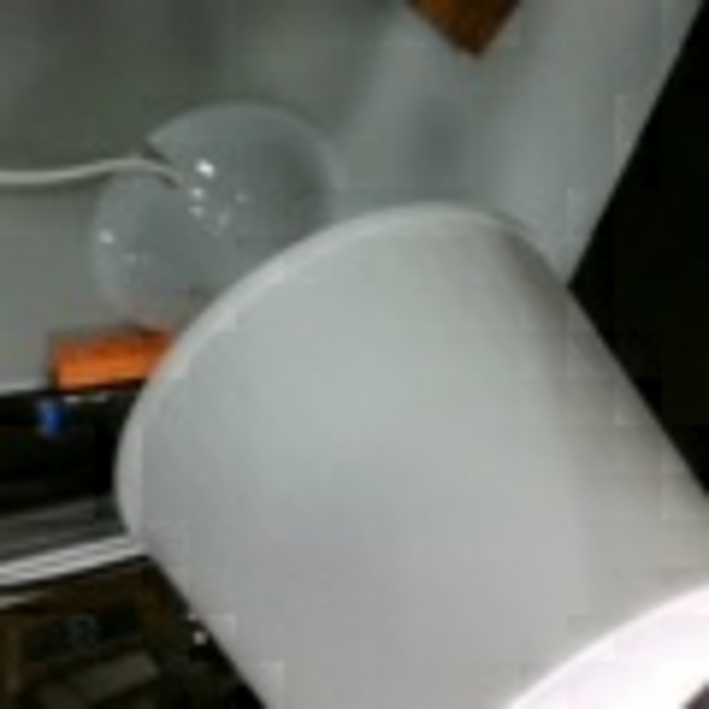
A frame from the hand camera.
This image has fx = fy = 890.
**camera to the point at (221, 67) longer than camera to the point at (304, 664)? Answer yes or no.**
yes

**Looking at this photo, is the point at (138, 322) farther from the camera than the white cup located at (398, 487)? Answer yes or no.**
yes

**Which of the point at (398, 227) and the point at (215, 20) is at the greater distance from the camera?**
the point at (215, 20)

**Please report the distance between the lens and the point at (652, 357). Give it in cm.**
roughly 65.9 cm

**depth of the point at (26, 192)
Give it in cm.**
roughly 38.2 cm

